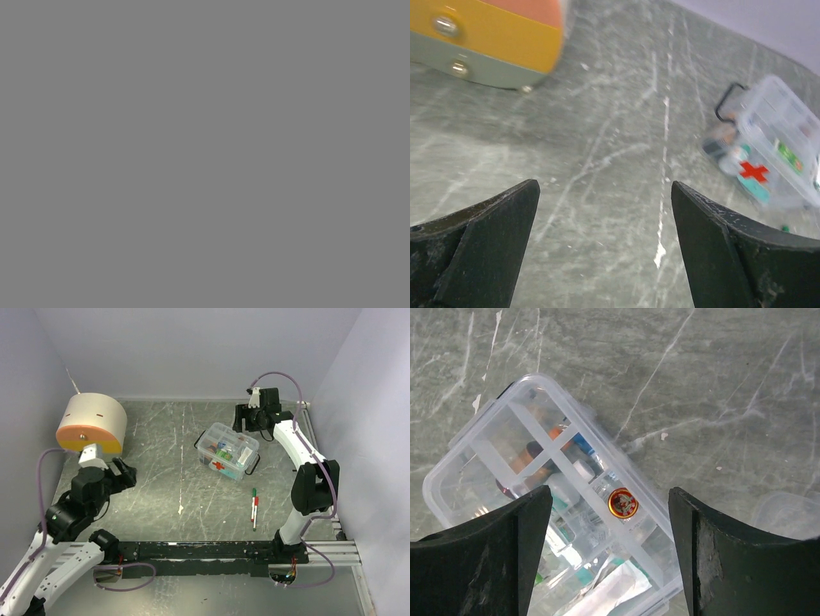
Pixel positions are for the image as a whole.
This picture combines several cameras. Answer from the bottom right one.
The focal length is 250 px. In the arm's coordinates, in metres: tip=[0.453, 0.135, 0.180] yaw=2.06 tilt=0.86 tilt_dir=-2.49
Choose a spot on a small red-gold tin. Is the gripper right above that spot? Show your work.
Small red-gold tin: at (622, 503)
Going straight down, the gripper lands at: (626, 480)
Error right in the image ≈ -0.005 m
Error up in the image ≈ -0.021 m
Image right, in the arm's axes = (cos(yaw), sin(yaw)) = (cos(2.06), sin(2.06)) = (-0.470, 0.883)
Image up, in the arm's axes = (-sin(yaw), cos(yaw)) = (-0.883, -0.470)
Move = error right × image right + error up × image up = -0.005 × (-0.470, 0.883) + (-0.021) × (-0.883, -0.470) = (0.021, 0.005) m
New position = tip + move = (0.453, 0.135) + (0.021, 0.005) = (0.474, 0.140) m
Length of the move = √(0.021² + 0.005²) = 0.022 m
Lined up (within 0.02 m)? 0.022 ≥ 0.02, so no
